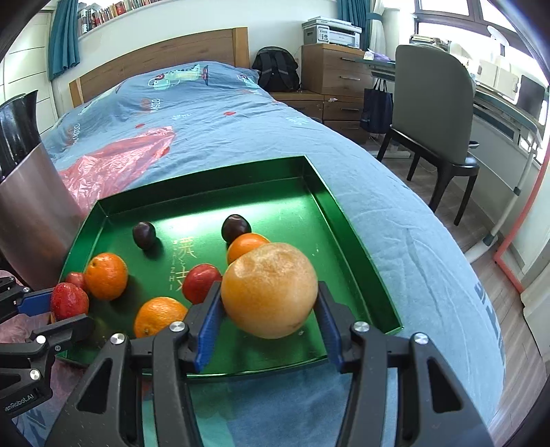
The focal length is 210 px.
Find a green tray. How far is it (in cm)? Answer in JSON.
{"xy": [275, 192], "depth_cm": 24.8}
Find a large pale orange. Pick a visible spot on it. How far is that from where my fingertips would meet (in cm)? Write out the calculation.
Where the fingertips would meet: pixel (270, 289), depth ≈ 12.9 cm
Large pale orange: pixel (270, 295), depth ≈ 8.6 cm
Forward = object depth − fingertip depth = 8.6 − 12.9 = -4.3 cm
Right of the fingertips ≈ -0.1 cm
Down from the fingertips ≈ -0.9 cm
Total distance = √(forward² + right² + down²) = √((-4.3)² + (-0.1)² + (-0.9)²) = 4.4 cm
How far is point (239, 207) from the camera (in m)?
0.233
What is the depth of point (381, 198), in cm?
22.2
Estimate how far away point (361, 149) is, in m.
0.376
